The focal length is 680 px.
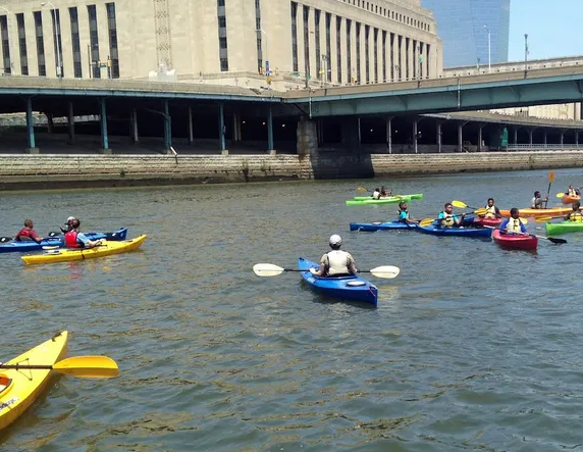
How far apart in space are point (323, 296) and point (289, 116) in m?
62.2

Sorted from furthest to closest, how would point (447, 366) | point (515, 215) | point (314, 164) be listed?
1. point (314, 164)
2. point (515, 215)
3. point (447, 366)

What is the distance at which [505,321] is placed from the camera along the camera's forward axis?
13249 mm

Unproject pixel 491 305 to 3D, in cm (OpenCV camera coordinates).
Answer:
(425, 168, 1459)

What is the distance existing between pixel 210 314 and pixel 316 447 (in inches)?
251

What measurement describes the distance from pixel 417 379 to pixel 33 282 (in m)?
11.8

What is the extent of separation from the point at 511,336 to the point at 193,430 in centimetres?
634

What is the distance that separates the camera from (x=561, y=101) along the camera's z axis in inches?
2319

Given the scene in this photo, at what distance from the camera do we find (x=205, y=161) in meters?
62.0

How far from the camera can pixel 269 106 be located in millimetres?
72737

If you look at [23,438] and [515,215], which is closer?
[23,438]

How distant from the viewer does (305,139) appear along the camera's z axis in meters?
71.9

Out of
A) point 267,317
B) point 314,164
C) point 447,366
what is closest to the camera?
point 447,366

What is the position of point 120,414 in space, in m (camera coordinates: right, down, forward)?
(-2.33, 2.57, 9.21)

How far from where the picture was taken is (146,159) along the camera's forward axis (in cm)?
5789

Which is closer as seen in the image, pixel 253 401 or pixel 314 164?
pixel 253 401

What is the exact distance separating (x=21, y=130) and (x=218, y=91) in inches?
937

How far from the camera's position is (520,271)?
18383mm

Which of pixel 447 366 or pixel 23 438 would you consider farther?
pixel 447 366

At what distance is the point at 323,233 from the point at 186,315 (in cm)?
1371

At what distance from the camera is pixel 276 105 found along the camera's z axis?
73820 millimetres

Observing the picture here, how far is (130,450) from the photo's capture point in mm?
8156

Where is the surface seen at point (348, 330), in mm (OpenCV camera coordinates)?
(1078, 1987, 13052)
